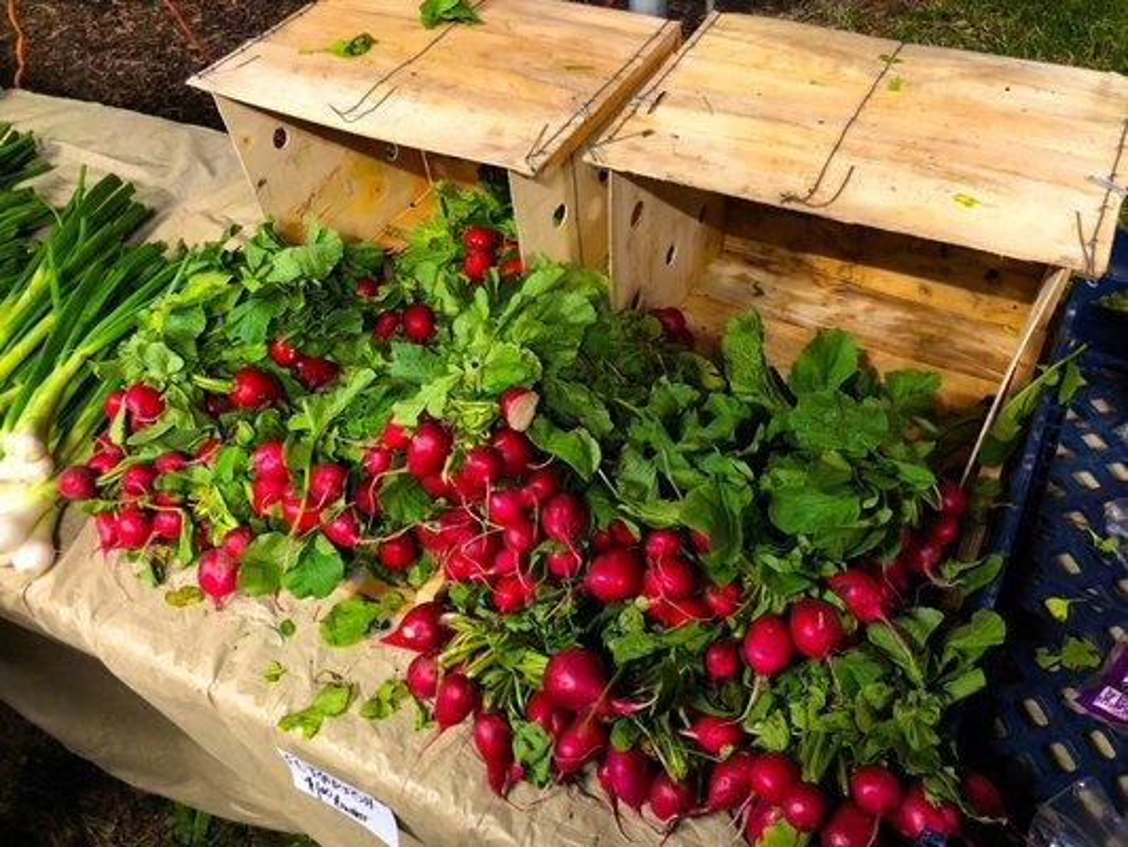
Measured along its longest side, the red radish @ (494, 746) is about 0.06 m.
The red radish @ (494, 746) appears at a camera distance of 0.87 m.
